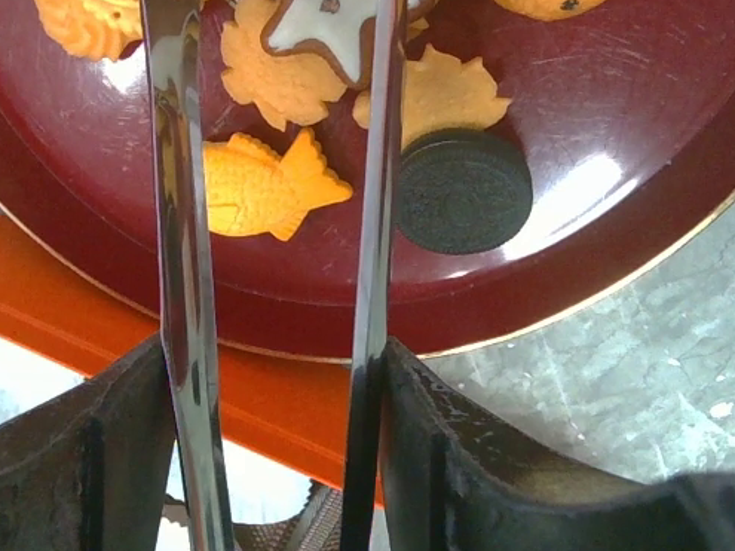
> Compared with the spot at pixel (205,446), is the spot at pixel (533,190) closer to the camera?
Nope.
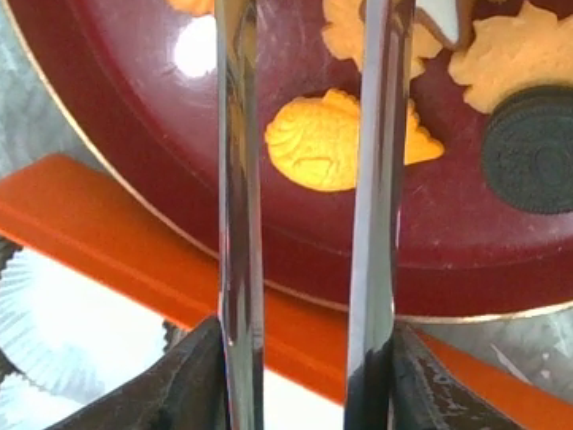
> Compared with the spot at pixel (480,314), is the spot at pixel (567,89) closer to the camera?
Yep.
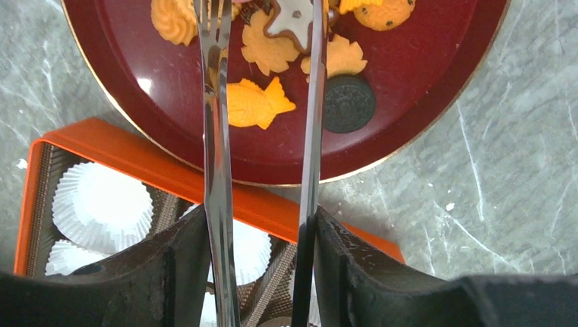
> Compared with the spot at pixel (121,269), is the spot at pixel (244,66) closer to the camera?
Nope.
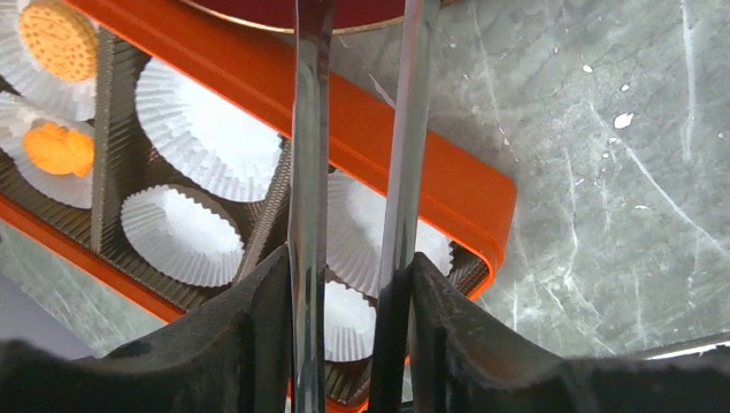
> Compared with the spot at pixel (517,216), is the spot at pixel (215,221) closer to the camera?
Nope.
